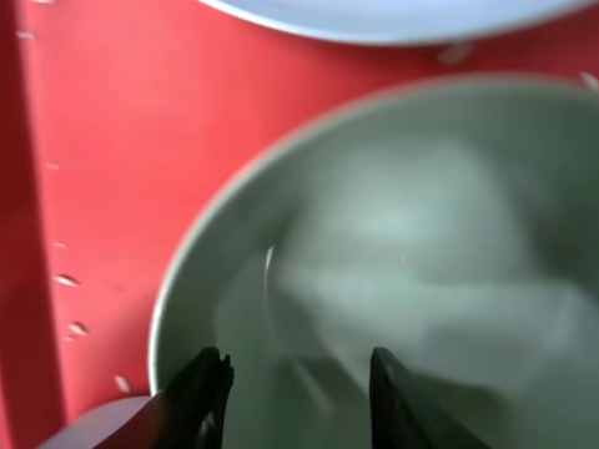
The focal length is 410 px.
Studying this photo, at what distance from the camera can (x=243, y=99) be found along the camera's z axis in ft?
0.361

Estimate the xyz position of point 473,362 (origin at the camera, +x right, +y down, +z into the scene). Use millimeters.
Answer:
(52, 42, 121)

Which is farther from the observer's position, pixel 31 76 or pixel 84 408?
pixel 84 408

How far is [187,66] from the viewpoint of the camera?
109mm

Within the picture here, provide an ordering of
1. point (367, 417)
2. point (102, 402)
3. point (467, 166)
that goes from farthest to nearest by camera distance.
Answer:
point (102, 402)
point (367, 417)
point (467, 166)

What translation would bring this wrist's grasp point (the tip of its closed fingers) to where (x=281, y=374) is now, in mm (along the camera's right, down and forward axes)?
(-4, 12, 28)

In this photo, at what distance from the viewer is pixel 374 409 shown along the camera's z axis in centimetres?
8.8

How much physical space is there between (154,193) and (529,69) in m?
0.107

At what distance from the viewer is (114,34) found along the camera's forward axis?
10.8cm

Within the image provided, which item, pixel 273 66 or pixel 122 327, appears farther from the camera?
pixel 122 327

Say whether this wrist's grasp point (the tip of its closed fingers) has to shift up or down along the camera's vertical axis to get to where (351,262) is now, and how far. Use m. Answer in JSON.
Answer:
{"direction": "up", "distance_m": 0.023}

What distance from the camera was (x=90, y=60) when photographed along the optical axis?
0.110 metres

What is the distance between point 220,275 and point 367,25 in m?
0.072

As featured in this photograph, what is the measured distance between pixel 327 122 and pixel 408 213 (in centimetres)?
3.3

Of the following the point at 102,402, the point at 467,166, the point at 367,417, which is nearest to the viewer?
the point at 467,166

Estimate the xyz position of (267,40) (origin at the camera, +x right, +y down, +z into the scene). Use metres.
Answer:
(-0.008, -0.048, 0.105)

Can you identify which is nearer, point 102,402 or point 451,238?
point 451,238

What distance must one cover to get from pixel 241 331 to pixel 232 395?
0.018m

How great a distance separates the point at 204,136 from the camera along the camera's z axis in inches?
4.50

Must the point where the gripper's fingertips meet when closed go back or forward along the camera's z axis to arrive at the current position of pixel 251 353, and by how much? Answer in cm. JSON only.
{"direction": "forward", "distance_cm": 2.3}

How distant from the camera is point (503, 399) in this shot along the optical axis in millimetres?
121

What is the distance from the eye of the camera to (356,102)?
0.108 m

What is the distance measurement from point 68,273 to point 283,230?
0.075 meters

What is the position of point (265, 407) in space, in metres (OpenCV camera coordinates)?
(-0.010, 0.054, 0.119)

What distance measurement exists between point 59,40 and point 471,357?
0.486 ft

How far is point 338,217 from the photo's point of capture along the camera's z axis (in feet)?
0.372

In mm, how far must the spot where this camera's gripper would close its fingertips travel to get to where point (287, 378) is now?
31
